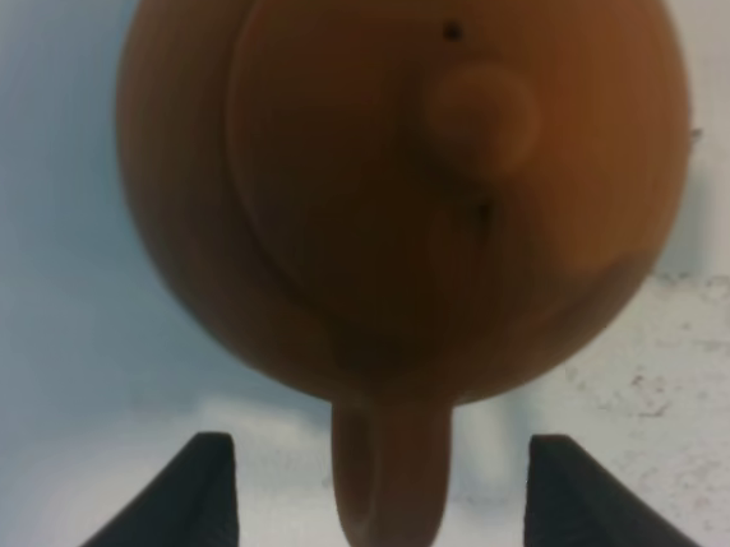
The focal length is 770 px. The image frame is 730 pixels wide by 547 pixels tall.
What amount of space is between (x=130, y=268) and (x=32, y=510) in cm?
5.9

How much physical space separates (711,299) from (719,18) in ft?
0.209

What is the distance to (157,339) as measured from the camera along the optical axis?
0.560 feet

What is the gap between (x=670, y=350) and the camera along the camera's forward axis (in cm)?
18.7

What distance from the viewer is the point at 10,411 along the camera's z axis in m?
0.170

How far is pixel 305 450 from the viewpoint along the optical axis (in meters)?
0.179

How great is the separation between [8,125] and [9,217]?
0.019m

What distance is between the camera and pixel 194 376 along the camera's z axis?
17.3 centimetres

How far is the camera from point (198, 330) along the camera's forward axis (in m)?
0.171

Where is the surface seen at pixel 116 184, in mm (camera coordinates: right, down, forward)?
(-52, -19, 164)

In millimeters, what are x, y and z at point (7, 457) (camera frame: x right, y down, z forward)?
(-78, 40, 171)

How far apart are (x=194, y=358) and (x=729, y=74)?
0.135 m

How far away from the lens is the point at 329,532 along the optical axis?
183mm

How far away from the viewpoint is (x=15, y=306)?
16.6cm

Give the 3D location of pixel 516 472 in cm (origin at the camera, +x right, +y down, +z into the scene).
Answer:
(3.6, 4.7, 18.7)

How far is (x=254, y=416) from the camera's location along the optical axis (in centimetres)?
17.6

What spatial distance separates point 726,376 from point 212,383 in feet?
0.400

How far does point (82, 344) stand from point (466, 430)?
0.089m
